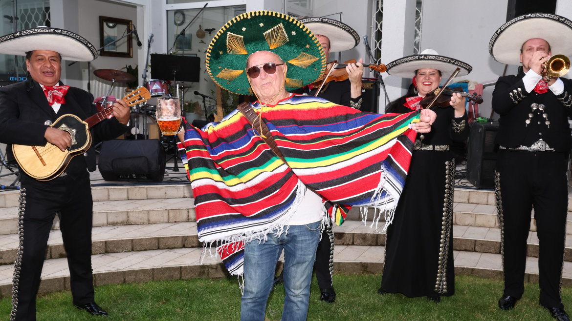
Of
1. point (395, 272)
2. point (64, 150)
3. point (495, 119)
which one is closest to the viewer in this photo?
point (64, 150)

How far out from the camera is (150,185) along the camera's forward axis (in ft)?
20.5

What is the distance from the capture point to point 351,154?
8.08 feet

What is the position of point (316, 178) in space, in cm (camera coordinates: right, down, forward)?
(16, 10, 240)

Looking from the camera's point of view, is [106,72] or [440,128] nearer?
[440,128]

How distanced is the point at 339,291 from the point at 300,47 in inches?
101

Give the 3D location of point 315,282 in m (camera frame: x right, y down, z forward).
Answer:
(0.30, 1.22, 4.46)

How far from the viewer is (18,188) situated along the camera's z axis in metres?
5.63

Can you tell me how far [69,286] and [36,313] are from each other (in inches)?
19.1

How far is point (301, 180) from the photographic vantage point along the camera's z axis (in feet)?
7.92

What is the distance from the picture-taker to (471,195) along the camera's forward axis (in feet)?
20.5

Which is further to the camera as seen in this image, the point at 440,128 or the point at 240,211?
the point at 440,128

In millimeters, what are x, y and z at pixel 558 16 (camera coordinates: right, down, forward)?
(2098, -1112, 3438)

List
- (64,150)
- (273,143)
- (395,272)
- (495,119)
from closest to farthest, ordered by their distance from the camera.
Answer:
1. (273,143)
2. (64,150)
3. (395,272)
4. (495,119)

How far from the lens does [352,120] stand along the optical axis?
8.28 ft

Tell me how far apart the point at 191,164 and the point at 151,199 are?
3918 mm

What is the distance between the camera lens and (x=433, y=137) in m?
3.79

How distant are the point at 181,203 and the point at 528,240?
425cm

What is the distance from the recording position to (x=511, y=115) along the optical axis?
3738mm

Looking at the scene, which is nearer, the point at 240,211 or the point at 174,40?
the point at 240,211

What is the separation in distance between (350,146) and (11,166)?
6.84 m

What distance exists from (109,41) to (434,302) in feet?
41.7

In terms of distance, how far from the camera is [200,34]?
32.6 feet
